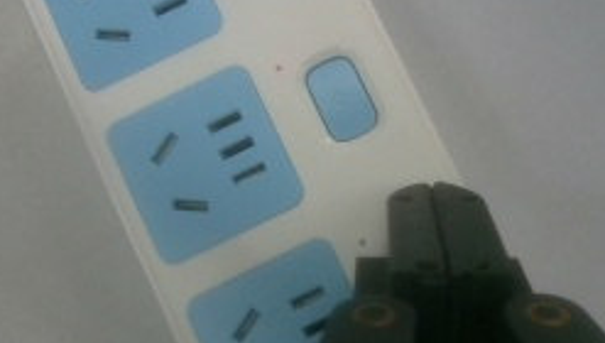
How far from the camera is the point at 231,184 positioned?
118mm

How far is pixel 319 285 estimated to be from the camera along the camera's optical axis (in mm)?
112

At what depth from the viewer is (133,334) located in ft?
0.49

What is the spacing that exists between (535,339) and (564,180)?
0.280 ft

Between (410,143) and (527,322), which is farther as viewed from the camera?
(410,143)

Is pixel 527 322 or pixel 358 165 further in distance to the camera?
pixel 358 165

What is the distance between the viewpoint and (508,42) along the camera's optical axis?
0.14m

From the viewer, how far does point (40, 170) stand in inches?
6.22

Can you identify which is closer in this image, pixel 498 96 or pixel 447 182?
pixel 447 182

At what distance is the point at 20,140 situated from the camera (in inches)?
6.29

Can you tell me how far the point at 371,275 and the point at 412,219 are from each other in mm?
11

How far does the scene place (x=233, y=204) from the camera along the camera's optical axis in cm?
11.7

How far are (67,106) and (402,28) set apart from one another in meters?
0.10

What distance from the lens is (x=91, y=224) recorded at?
0.15m

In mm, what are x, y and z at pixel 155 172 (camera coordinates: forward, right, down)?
(121, -31, 0)

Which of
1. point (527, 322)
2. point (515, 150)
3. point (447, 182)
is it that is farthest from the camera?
point (515, 150)

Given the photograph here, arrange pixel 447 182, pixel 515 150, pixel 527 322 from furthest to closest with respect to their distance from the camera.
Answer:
pixel 515 150 → pixel 447 182 → pixel 527 322

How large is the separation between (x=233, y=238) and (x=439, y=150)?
0.05 metres

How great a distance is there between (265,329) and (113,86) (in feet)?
0.20

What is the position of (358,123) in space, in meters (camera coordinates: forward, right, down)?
(0.115, 0.012, -0.010)

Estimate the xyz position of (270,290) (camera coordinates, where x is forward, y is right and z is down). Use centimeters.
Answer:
(11.4, -0.6, 2.5)

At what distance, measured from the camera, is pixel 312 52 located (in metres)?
0.12

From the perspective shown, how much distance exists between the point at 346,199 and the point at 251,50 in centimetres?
3.9
